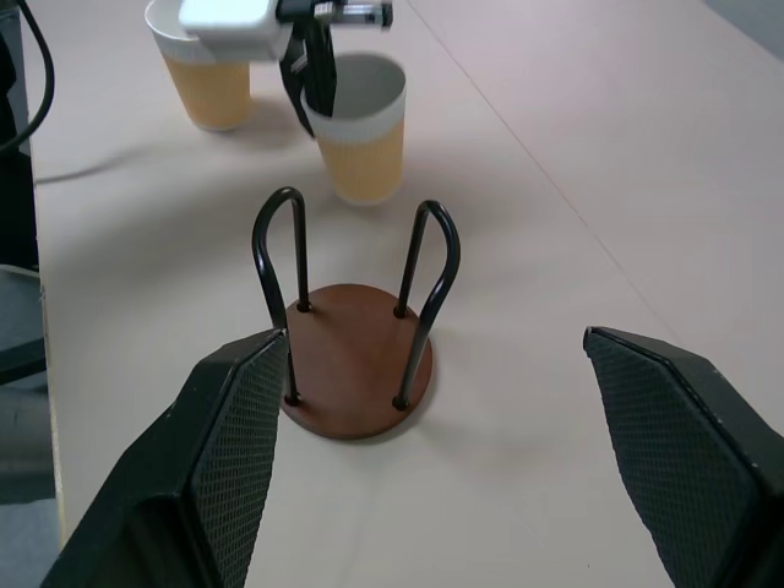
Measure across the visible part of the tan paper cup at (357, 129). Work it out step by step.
Real size ≈ 6.0 cm
Opposite edges: (314, 129), (403, 129)
Size in pixels = 403 - 314 = 89 px
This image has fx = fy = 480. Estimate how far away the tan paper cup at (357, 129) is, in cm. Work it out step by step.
Distance = focal length * real size / size in pixels = 480 * 6.0 / 89 = 32.4 cm
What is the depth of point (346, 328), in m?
0.311
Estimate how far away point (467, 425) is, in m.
0.289
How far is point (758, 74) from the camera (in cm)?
53.6
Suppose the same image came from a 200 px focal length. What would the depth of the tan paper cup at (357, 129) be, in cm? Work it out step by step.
Distance = focal length * real size / size in pixels = 200 * 6.0 / 89 = 13.5 cm
